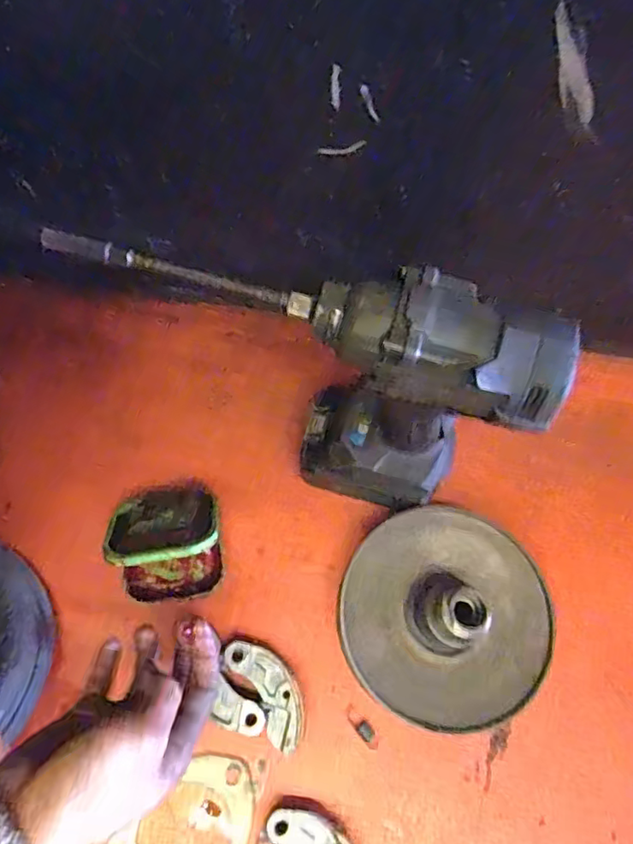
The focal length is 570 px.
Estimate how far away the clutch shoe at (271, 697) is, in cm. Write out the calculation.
Opposite edges: (227, 643), (296, 748)
True size parallel to the image plane ~ 9.3 cm
Size in pixels = sqrt((296 - 227)**2 + (748 - 643)**2) = 126 px
Depth = focal length * true size / size in pixels = 570 * 9.3 / 126 = 42.1 cm
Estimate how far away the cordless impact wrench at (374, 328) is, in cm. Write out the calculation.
Opposite edges: (39, 238), (571, 386)
True size parallel to the image plane ~ 37.8 cm
Size in pixels = sqrt((571 - 39)**2 + (386 - 238)**2) = 552 px
Depth = focal length * true size / size in pixels = 570 * 37.8 / 552 = 39.0 cm
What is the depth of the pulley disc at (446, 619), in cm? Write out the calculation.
Opposite edges: (446, 505), (446, 733)
True size parallel to the image plane ~ 16.7 cm
Size in pixels = 733 - 505 = 228 px
Depth = focal length * true size / size in pixels = 570 * 16.7 / 228 = 41.8 cm
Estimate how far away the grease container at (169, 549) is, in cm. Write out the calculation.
Opposite edges: (164, 485), (163, 601)
True size parallel to the image plane ~ 8.9 cm
Size in pixels = sqrt((164 - 163)**2 + (601 - 485)**2) = 116 px
Depth = focal length * true size / size in pixels = 570 * 8.9 / 116 = 43.7 cm
